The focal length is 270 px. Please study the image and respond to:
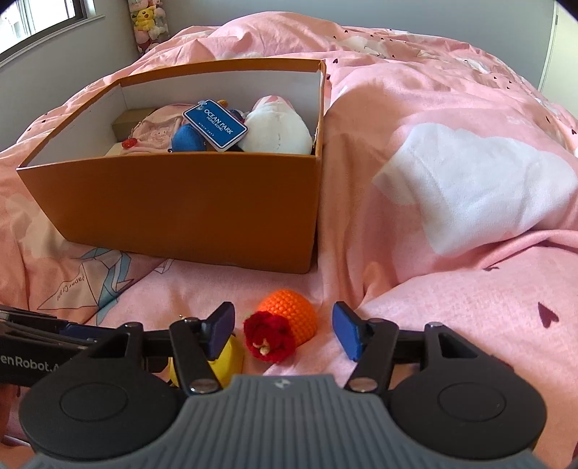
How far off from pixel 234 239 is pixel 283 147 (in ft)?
0.373

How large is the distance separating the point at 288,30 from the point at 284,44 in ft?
0.156

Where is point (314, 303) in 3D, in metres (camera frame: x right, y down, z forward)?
(0.022, 0.045, 0.196)

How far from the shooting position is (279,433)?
0.042m

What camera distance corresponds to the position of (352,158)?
0.707ft

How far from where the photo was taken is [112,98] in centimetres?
29.0

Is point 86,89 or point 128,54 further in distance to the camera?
point 128,54

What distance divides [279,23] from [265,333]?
690mm

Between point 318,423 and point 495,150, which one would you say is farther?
point 495,150

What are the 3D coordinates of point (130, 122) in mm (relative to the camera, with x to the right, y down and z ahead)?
(-209, -164, 299)

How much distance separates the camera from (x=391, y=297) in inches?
5.87

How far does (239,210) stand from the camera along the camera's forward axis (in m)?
0.169

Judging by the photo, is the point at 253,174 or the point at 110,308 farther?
the point at 110,308

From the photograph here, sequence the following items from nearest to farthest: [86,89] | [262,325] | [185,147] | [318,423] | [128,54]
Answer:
[318,423] < [262,325] < [185,147] < [86,89] < [128,54]

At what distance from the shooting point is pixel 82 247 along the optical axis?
0.810ft

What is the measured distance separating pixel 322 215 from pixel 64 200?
232mm

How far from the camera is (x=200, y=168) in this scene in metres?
0.144

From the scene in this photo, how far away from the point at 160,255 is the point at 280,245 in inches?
4.66

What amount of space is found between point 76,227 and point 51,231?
2.91 inches

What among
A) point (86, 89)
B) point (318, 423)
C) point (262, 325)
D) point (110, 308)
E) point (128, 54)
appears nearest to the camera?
point (318, 423)

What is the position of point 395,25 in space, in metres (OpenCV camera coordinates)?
(0.775, -1.512, 1.298)

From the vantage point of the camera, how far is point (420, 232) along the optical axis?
0.166 meters

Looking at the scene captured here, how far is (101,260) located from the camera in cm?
23.7
